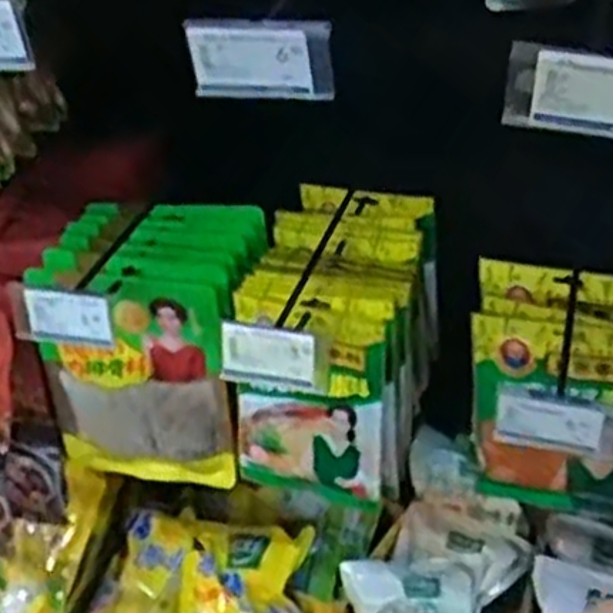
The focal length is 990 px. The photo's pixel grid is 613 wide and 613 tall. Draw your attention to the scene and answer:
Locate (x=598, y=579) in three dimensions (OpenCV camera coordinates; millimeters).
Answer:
(292, 271, 999)

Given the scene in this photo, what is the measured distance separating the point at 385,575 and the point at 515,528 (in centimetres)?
15.9

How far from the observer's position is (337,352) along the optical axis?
76.0 centimetres

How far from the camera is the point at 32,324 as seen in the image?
74.7 centimetres

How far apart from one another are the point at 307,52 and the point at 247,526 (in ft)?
2.362

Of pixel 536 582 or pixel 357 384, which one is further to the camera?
pixel 536 582

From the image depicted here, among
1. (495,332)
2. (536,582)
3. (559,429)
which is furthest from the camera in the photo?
(536,582)

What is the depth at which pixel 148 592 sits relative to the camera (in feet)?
3.615

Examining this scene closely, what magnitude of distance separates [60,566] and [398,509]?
37.4 centimetres

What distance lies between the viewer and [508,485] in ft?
2.835

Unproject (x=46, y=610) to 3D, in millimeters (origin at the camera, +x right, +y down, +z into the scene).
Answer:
(-277, 324, 1123)

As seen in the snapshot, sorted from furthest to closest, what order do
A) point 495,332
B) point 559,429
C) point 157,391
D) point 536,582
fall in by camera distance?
point 536,582 → point 157,391 → point 495,332 → point 559,429

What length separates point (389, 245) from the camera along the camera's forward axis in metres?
0.826

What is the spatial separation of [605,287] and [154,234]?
0.381 meters

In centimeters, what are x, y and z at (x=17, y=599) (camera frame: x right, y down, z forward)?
(-31.0, 31.4, 113.2)

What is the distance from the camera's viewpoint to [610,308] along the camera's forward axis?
0.789m

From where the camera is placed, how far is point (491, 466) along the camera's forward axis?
84.5cm

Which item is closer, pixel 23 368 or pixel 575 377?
pixel 575 377

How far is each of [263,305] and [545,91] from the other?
341 mm

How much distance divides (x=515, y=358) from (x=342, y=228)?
19.0 cm

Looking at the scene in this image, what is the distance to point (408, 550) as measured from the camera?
1.096 meters

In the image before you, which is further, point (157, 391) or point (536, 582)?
point (536, 582)

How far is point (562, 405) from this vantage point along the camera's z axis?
63.3 centimetres
